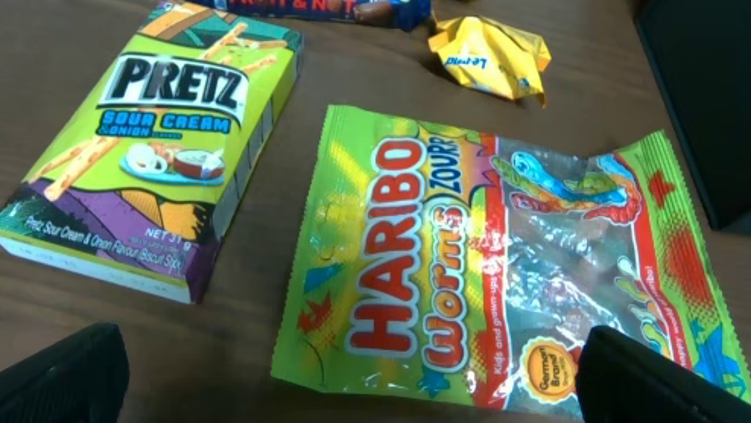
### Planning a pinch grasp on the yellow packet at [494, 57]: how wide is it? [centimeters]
3.8

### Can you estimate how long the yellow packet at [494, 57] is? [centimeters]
6.5

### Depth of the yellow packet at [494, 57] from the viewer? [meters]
0.277

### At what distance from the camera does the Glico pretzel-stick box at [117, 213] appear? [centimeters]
18.5

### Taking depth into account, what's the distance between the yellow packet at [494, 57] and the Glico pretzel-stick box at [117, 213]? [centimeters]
20.9

